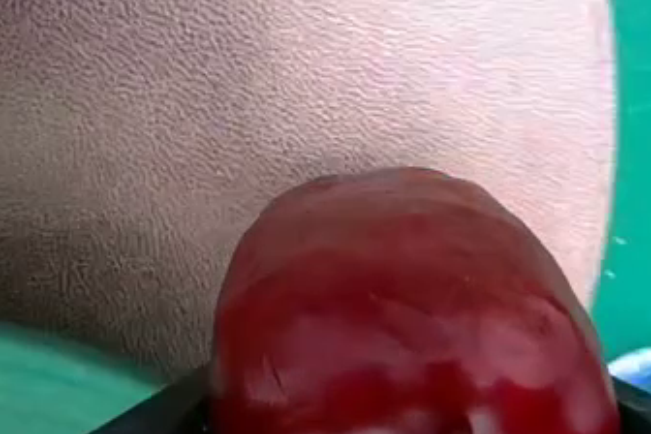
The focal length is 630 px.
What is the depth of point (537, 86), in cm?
14.5
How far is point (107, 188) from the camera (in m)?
0.140
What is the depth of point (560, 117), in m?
0.149
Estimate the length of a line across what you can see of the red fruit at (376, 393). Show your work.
True span ≈ 5.3 cm
Endpoints: (211, 410), (604, 371)
Span in the image = √((604 - 211)² + (410 - 371)²) = 395 px
